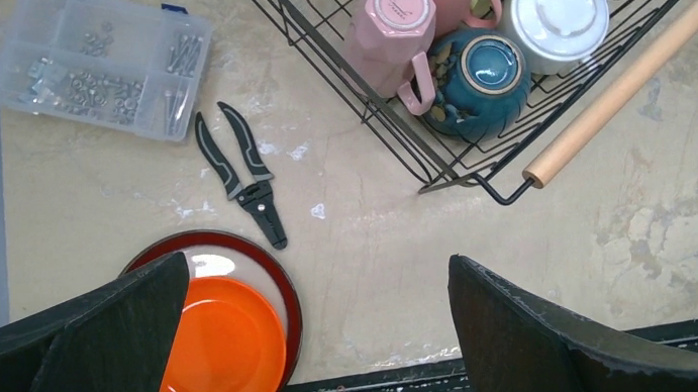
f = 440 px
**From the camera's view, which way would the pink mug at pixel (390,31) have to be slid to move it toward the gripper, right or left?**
left

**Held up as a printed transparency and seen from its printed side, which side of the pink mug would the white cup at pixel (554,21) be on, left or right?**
right

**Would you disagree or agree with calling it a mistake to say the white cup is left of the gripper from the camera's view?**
agree

